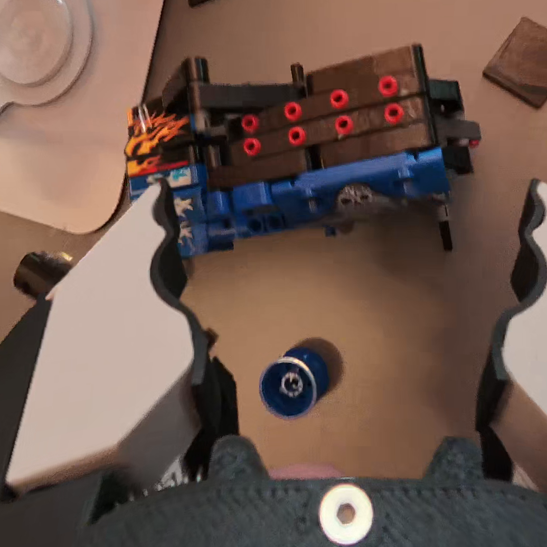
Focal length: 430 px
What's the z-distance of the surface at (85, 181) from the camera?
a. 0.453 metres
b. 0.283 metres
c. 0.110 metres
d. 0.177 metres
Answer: b
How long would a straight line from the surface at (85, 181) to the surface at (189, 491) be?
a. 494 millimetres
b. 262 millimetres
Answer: b
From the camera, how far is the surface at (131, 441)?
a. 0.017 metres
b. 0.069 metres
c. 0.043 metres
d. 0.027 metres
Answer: b
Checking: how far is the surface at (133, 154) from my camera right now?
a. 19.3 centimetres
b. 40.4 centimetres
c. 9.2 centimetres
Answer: a
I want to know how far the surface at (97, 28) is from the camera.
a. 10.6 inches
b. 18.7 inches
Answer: a
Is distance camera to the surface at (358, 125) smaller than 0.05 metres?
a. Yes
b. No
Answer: b
